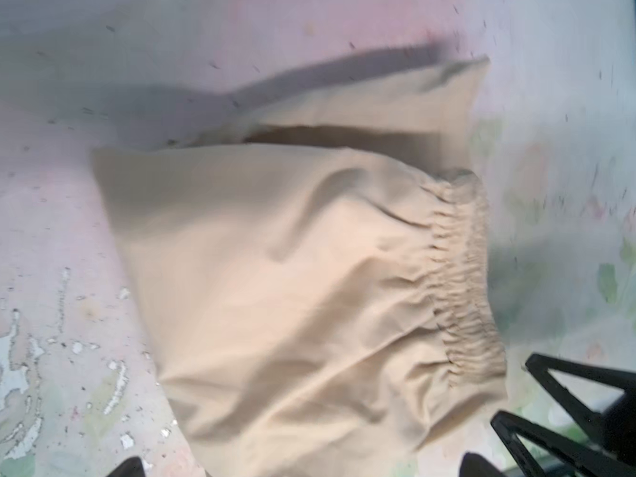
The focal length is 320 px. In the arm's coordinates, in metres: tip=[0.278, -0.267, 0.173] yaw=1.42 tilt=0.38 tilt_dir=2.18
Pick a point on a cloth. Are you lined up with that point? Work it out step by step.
Cloth: at (301, 279)
Where the gripper would land: (246, 326)
Offset right in the image ≈ 0.034 m
Offset up in the image ≈ 0.028 m
Image right, in the arm's axes = (cos(yaw), sin(yaw)) = (cos(1.42), sin(1.42)) = (0.150, 0.989)
Image up, in the arm's axes = (-sin(yaw), cos(yaw)) = (-0.989, 0.150)
Move = offset right × image right + offset up × image up = 0.034 × (0.150, 0.989) + 0.028 × (-0.989, 0.150) = (-0.023, 0.038) m
New position = tip + move = (0.278, -0.267) + (-0.023, 0.038) = (0.255, -0.229) m
Length of the move = √((-0.023)² + 0.038²) = 0.044 m
Lined up (within 0.02 m)? 0.044 ≥ 0.02, so no
